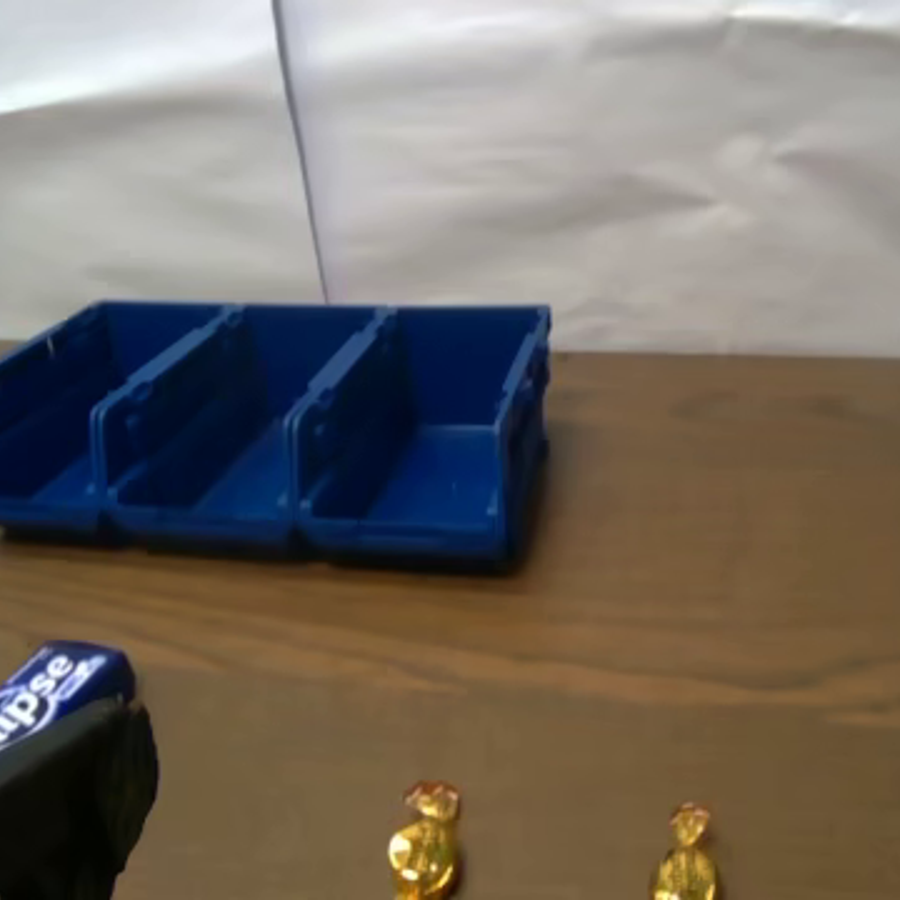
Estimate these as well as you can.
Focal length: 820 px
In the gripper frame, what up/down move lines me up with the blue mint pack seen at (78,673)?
down: 14.8 cm

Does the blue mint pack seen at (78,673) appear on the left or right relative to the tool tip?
left

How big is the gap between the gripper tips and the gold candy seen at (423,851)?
19.0 cm

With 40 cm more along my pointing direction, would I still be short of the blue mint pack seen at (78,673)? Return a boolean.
false

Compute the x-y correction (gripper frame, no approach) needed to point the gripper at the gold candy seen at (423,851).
left: 4.0 cm, then down: 15.9 cm

